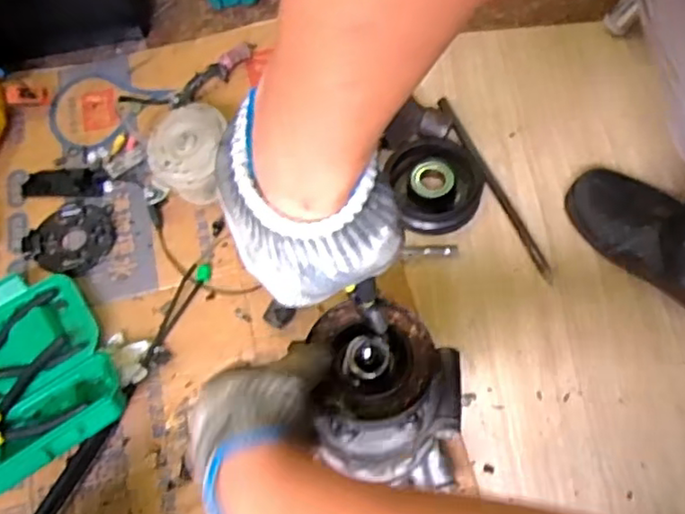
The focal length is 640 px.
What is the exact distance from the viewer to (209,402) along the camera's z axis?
37.0 centimetres

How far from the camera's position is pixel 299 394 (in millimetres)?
381

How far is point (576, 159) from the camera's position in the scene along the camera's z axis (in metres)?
0.768

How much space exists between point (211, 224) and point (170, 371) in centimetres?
17.7

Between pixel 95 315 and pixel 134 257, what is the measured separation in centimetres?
8.0

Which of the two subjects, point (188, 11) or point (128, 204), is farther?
point (188, 11)

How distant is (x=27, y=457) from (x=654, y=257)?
0.612 m

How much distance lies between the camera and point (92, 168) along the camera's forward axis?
2.573 ft

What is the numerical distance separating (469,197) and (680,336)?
0.859 ft

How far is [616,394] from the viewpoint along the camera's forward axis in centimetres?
62.9

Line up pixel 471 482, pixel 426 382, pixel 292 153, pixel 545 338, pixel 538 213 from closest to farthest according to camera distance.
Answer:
pixel 292 153, pixel 426 382, pixel 471 482, pixel 545 338, pixel 538 213

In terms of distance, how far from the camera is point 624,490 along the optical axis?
59.0 cm

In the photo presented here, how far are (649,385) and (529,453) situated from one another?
5.46 inches

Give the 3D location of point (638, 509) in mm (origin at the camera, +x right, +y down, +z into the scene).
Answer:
(268, 229, 581)

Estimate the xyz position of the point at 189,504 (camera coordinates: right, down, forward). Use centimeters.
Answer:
(-14.4, 23.3, 60.3)

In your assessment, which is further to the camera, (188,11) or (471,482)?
(188,11)

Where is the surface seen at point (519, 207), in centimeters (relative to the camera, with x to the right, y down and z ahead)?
(20.5, -5.8, 74.4)

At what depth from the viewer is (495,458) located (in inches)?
24.06

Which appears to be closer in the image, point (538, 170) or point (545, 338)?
point (545, 338)

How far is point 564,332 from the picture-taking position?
26.10 inches

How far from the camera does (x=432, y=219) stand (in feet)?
2.344

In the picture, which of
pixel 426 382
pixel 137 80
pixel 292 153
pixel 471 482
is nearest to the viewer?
pixel 292 153

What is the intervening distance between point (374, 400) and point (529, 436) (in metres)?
0.242
